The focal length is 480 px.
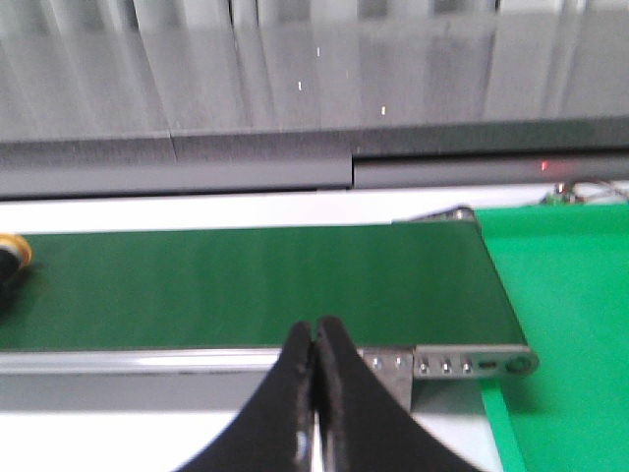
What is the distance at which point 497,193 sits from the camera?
60.6 cm

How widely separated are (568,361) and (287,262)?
0.239 metres

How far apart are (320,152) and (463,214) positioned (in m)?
0.211

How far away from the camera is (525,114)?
57.6 centimetres

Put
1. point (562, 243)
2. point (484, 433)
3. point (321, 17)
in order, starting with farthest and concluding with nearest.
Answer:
point (321, 17), point (562, 243), point (484, 433)

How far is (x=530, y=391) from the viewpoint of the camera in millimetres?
368

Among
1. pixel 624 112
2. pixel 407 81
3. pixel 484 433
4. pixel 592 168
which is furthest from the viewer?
pixel 407 81

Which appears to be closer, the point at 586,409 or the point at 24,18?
the point at 586,409

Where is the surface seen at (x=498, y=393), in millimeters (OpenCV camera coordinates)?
(129, 117, 336)

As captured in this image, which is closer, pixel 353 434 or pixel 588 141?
pixel 353 434

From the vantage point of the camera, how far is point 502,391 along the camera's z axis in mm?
369

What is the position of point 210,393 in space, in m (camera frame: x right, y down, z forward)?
(-0.081, 0.135, 0.390)

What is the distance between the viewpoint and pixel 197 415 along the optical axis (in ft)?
1.228

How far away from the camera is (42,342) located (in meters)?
0.349

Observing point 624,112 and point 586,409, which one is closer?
point 586,409

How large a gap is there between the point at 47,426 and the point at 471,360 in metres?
0.319

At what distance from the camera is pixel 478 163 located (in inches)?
24.13

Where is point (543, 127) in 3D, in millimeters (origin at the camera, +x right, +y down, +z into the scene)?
(269, -113, 565)

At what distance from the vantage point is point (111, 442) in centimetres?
35.9

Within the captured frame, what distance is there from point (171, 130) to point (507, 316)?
0.439 metres

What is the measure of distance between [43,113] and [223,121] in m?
0.258

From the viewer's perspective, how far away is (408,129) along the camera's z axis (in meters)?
0.573

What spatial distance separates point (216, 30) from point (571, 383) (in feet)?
3.109
